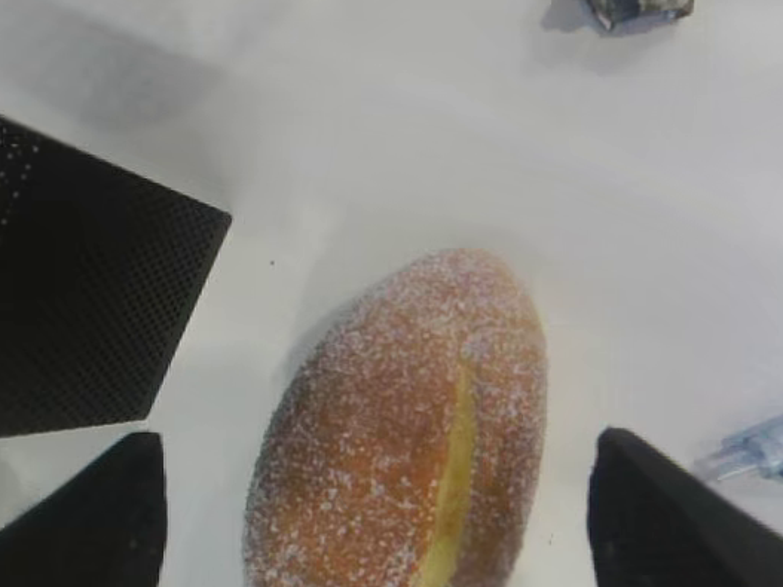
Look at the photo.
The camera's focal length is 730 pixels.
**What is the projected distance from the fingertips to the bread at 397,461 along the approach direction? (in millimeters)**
23

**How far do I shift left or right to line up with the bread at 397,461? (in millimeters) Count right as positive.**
+5

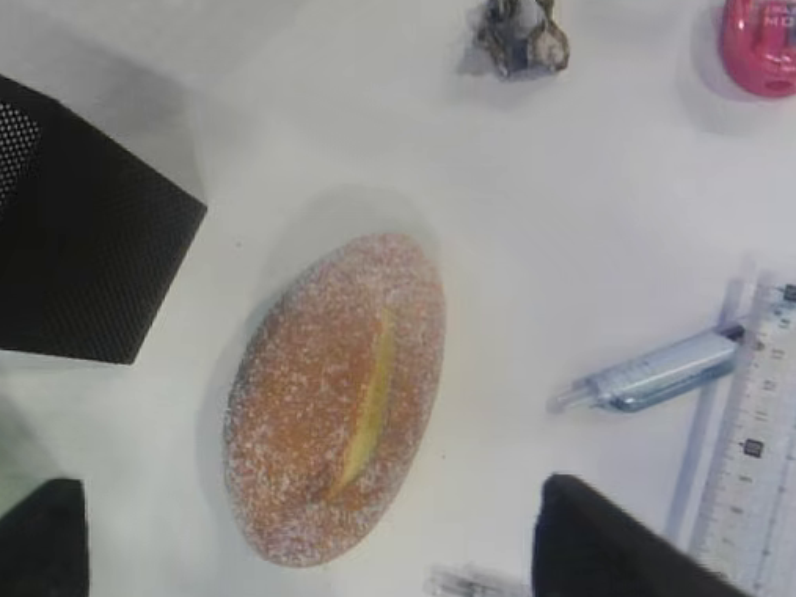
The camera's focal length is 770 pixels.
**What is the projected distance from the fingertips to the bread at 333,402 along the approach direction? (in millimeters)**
101

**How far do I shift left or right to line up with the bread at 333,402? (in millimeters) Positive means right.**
+8

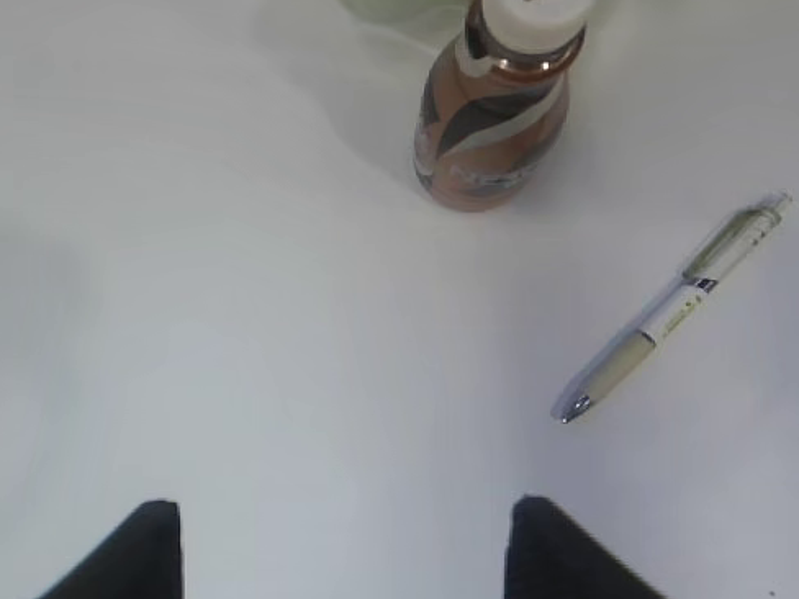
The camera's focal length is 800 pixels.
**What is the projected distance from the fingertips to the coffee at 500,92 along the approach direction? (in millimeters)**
179

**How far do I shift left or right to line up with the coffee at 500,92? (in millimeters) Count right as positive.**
+53

